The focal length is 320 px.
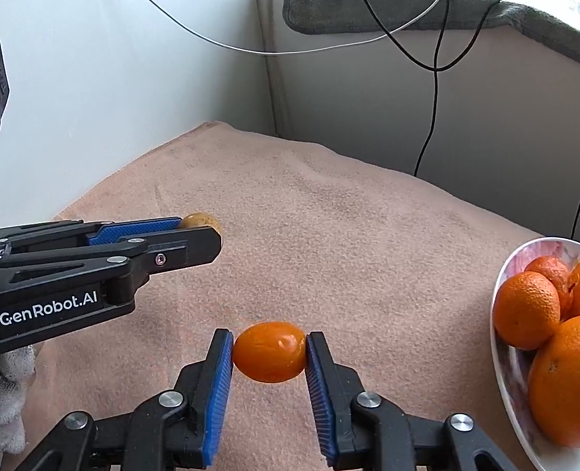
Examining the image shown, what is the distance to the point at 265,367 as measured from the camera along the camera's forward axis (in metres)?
0.105

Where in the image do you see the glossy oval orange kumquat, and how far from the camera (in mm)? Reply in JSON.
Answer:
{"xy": [270, 352], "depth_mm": 106}

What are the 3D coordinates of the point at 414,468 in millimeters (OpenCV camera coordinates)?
(29, 50, 51)

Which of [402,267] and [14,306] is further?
[402,267]

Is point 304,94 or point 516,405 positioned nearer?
point 516,405

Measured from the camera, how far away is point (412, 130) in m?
0.379

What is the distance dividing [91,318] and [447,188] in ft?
1.401

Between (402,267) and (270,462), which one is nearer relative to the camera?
(270,462)

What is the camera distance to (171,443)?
5.9 cm

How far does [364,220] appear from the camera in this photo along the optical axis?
23.8 cm

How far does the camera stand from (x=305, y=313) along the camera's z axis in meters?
0.185

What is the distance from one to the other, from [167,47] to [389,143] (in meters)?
0.317

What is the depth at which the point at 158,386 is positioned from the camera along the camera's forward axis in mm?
151

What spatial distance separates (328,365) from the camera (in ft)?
0.312

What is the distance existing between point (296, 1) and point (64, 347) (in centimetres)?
47.9

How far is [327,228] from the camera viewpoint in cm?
23.8

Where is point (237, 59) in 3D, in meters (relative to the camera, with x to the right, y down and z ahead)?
(-0.073, -0.264, 0.412)

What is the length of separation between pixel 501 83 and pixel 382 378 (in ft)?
1.113
